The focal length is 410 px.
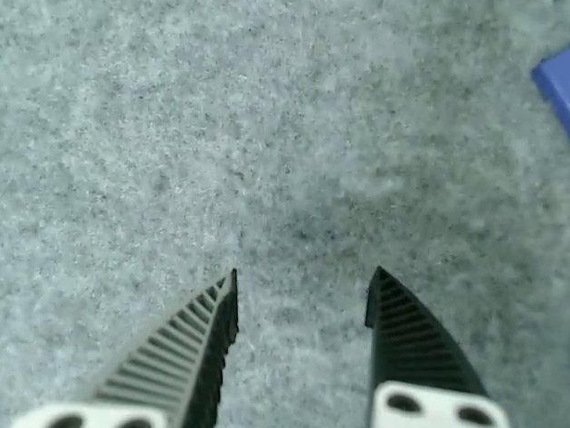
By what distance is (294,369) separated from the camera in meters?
0.163

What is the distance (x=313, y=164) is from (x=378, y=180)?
0.085 feet

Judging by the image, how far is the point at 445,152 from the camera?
0.157 meters

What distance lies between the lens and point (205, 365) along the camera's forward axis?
91 mm

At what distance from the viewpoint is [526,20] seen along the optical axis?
0.508 ft

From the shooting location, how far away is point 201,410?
0.084 m

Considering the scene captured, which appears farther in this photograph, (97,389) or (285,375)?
(285,375)

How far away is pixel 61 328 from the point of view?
165 millimetres

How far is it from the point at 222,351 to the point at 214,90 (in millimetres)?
99

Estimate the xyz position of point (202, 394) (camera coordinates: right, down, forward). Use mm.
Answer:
(-17, 38, 86)

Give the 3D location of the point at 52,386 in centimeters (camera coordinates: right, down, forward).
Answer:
(-9.5, 7.0, 16.6)

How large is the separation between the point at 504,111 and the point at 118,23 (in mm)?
151

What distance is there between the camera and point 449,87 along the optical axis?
15.6cm

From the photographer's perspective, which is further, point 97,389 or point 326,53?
point 326,53

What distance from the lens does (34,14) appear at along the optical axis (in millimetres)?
159

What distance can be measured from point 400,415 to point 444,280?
100 millimetres

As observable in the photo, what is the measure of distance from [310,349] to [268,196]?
63 mm

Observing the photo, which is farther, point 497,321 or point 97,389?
point 497,321

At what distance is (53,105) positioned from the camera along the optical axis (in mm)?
161

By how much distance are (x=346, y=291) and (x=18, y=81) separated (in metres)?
0.153

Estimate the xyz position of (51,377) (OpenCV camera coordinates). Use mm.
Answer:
(-95, 67, 166)
